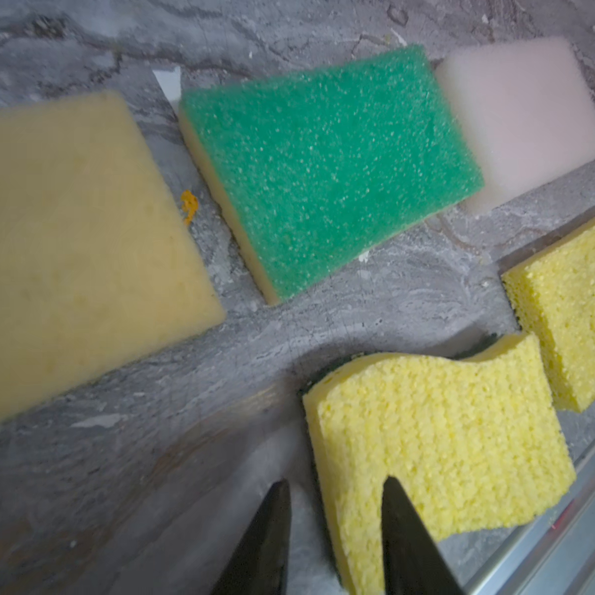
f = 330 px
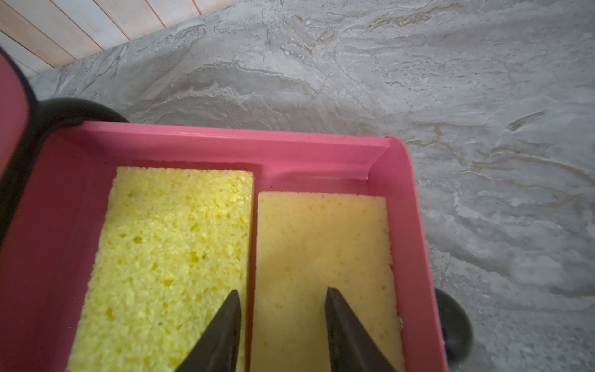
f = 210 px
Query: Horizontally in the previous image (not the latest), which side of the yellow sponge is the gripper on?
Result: Left
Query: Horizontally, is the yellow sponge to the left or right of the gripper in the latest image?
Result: Left
